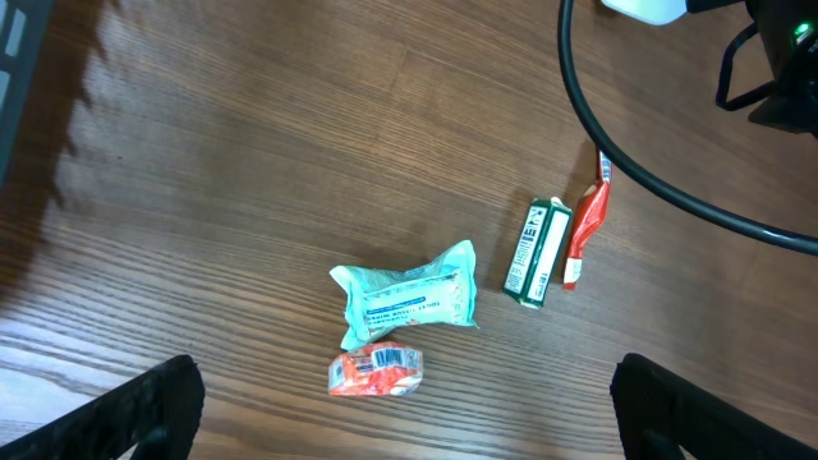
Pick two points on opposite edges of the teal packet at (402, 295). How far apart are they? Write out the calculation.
Physical size ≈ 10.8 cm
Edge pixels: (347, 307), (474, 282)
Size in the image = sqrt((474 - 347)^2 + (307 - 282)^2) = 129 px
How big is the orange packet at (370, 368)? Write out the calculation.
Physical size ≈ 7.5 cm
Edge pixels: (329, 368), (422, 368)
Size in the image = 422 - 329 = 93 px
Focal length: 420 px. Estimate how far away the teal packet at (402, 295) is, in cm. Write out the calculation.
Distance from the camera = focal length * physical size / size in the image = 420 * 10.8 / 129 = 35.2 cm
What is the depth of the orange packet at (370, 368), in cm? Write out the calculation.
Distance from the camera = focal length * physical size / size in the image = 420 * 7.5 / 93 = 33.9 cm
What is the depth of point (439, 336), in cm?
39.2
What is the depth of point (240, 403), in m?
0.348
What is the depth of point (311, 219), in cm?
34.8
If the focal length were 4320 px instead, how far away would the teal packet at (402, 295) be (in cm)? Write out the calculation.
Distance from the camera = focal length * physical size / size in the image = 4320 * 10.8 / 129 = 361.7 cm
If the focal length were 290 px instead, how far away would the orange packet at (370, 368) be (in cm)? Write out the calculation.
Distance from the camera = focal length * physical size / size in the image = 290 * 7.5 / 93 = 23.4 cm
